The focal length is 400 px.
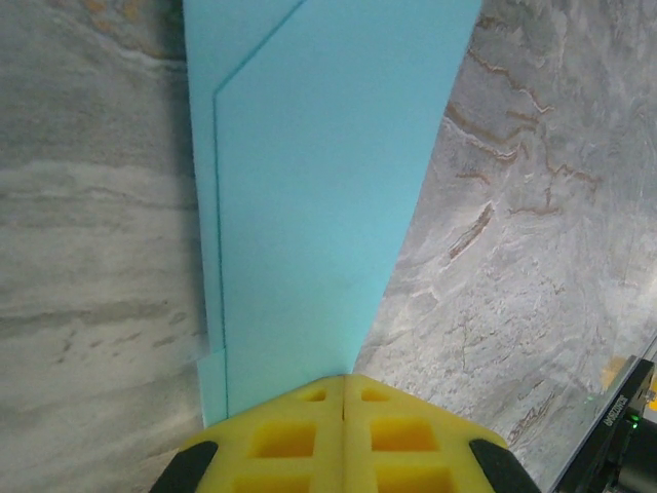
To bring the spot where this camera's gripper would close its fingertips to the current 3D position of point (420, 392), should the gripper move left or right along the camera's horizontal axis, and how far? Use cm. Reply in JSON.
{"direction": "right", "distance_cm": 2.5}

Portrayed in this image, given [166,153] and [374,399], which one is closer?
[166,153]

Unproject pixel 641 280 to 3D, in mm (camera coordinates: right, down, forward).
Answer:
(231, 25, 299)

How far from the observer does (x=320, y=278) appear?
80 millimetres

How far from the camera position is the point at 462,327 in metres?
0.128

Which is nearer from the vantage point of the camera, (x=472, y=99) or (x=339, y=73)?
(x=339, y=73)

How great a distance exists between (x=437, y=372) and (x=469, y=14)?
0.318ft

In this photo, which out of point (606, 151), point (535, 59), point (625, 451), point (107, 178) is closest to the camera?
point (107, 178)

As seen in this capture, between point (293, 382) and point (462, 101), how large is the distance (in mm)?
79

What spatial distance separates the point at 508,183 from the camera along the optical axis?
0.128m

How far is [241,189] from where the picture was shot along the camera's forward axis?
6.5 centimetres

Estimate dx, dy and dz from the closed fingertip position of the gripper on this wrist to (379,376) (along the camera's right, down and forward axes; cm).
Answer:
(1.1, -0.1, 1.2)

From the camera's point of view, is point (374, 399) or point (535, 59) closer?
point (374, 399)

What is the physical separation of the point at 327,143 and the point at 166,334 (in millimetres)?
42

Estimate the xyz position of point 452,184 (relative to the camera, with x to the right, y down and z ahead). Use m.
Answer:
(0.032, -0.017, 0.107)

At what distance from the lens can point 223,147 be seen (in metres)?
0.062

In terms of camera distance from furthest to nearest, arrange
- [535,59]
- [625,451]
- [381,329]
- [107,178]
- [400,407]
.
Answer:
[625,451]
[535,59]
[381,329]
[400,407]
[107,178]

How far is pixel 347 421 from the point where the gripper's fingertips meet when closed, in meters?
0.024

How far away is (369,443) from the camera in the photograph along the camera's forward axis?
6.3 centimetres

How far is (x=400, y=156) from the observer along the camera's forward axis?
0.281 ft

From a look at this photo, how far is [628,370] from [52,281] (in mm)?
437

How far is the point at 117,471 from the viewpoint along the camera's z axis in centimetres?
6.3

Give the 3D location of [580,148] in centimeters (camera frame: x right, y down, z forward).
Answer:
(10.1, -4.0, 16.3)

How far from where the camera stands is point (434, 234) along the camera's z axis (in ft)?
0.350

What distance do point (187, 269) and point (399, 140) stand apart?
50 mm

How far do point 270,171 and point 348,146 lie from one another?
17 millimetres

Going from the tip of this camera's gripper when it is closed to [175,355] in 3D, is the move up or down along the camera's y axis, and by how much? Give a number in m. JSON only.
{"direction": "up", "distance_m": 0.017}
